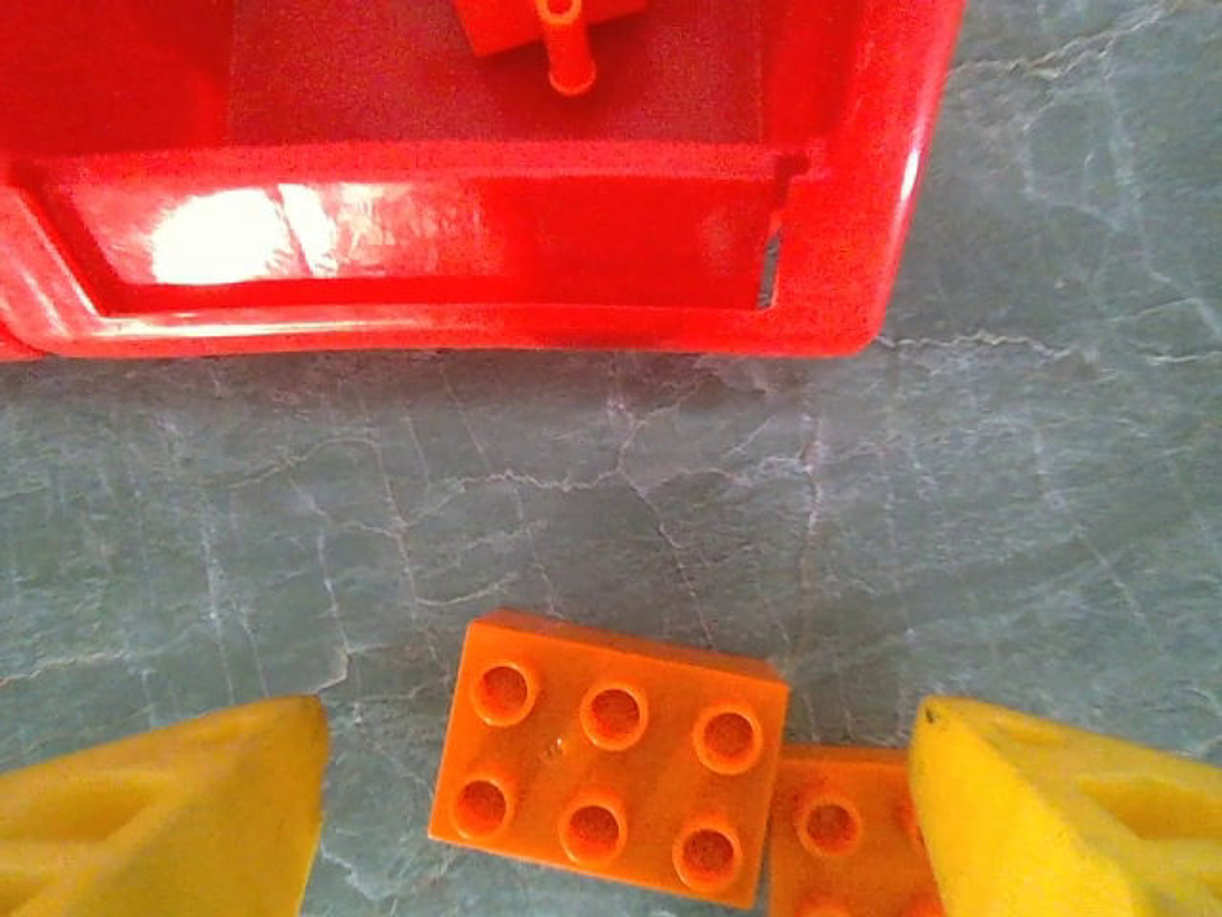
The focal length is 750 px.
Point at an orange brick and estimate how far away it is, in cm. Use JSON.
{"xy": [611, 755], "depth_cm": 10.6}
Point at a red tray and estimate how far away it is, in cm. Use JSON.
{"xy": [480, 325], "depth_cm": 10.1}
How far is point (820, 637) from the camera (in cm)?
12.5
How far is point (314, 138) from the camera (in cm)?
13.8
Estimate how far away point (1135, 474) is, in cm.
12.4
